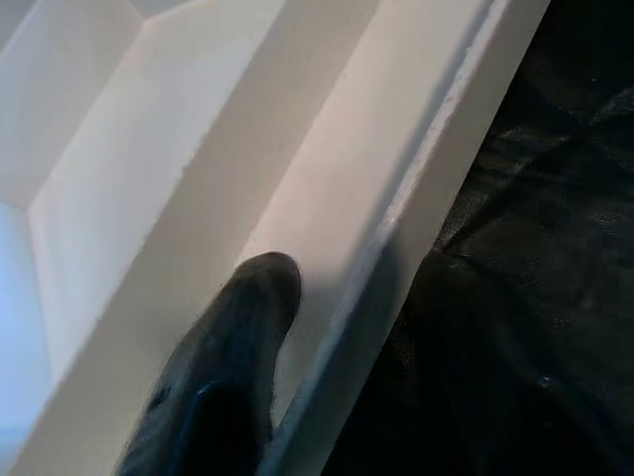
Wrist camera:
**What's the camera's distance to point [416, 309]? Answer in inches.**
about 3.3 in

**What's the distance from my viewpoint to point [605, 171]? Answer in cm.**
about 9.2 cm

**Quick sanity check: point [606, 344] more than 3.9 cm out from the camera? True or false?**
true

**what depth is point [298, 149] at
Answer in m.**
about 0.140 m

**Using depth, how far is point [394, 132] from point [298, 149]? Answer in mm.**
about 35 mm

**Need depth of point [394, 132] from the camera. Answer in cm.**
about 12.3 cm

